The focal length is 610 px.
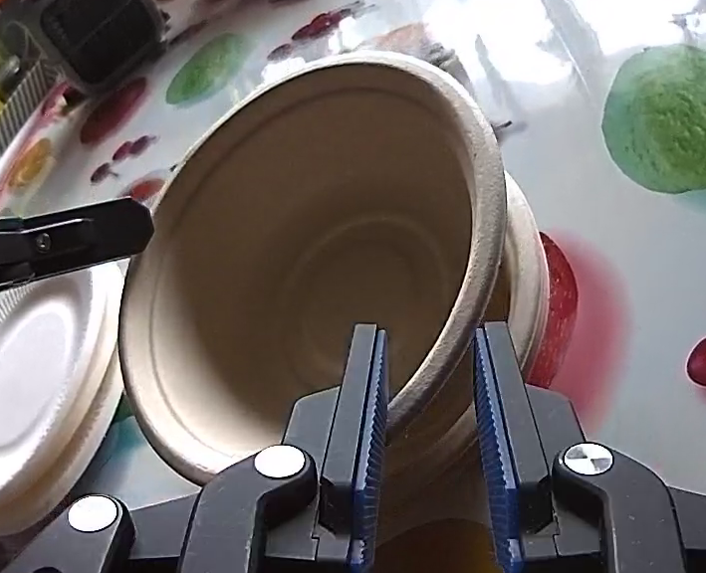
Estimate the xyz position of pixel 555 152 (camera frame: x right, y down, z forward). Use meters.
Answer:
(0.086, -0.056, 0.247)

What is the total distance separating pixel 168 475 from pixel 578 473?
0.711 ft

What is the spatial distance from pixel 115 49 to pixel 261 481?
0.575 meters

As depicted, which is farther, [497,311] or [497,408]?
[497,311]

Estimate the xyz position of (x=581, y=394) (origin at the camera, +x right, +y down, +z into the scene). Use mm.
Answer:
(72, 37, 186)

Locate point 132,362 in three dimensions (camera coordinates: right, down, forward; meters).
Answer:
(-0.069, 0.026, 0.184)

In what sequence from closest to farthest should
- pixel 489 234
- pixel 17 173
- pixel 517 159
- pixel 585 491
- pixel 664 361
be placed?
1. pixel 585 491
2. pixel 489 234
3. pixel 664 361
4. pixel 517 159
5. pixel 17 173

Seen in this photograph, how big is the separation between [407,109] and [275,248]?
0.227 ft

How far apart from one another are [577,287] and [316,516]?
0.512 feet

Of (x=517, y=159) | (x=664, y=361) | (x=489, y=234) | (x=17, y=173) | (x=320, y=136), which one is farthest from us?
(x=17, y=173)

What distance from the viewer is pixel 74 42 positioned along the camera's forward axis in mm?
517

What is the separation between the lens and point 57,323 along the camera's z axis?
1.105 ft

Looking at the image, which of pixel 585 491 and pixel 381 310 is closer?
pixel 585 491

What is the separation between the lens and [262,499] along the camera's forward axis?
7.7 cm

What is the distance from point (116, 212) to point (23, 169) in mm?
476

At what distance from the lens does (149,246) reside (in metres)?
0.201

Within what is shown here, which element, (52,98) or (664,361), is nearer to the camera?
(664,361)

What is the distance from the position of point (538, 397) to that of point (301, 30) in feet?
1.310

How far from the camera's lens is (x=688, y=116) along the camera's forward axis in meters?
0.217

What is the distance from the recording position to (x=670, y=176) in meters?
0.209

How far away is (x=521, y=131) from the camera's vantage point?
10.38 inches

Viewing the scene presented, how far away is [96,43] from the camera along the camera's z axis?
52.9 centimetres

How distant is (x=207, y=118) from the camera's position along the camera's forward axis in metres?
0.418
